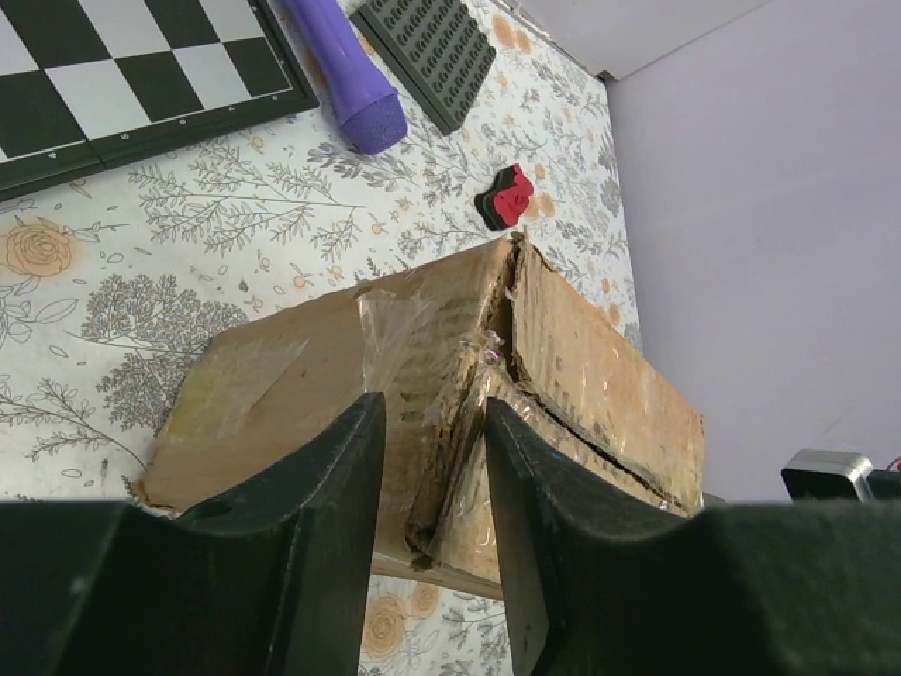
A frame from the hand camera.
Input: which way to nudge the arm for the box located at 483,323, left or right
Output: Right.
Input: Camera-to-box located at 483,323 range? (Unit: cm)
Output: 15.8 centimetres.
